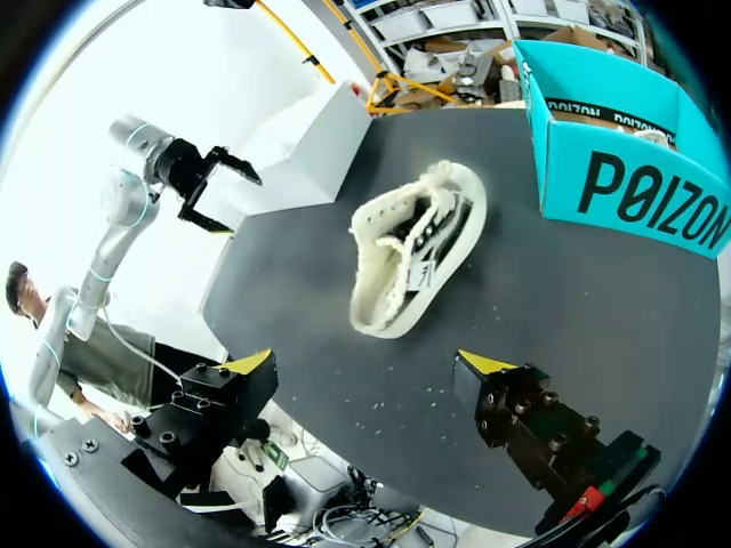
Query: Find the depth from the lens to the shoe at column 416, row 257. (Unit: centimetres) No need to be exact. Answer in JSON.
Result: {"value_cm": 25}
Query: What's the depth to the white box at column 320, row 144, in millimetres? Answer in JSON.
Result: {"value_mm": 424}
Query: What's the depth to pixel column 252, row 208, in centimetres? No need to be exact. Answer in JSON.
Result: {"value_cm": 62}
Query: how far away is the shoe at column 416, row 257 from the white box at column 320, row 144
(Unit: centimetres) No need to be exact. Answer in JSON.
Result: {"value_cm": 33}
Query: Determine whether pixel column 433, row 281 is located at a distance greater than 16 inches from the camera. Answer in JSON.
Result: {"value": false}
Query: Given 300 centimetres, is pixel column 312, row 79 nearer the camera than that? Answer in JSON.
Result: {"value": true}
